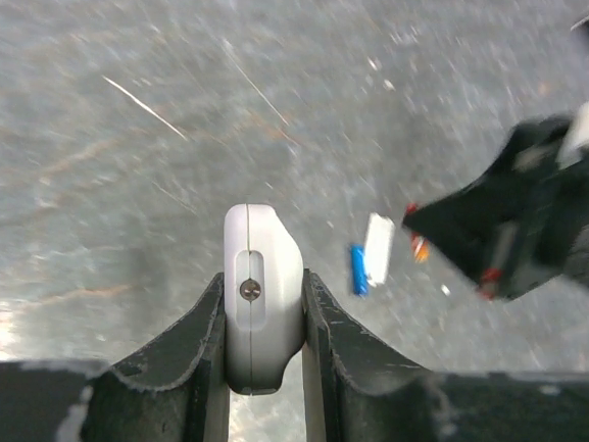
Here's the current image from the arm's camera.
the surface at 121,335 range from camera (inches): 11
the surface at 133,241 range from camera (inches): 12
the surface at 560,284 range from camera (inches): 19
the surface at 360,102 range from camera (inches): 16
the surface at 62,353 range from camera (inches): 11
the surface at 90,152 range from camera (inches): 12
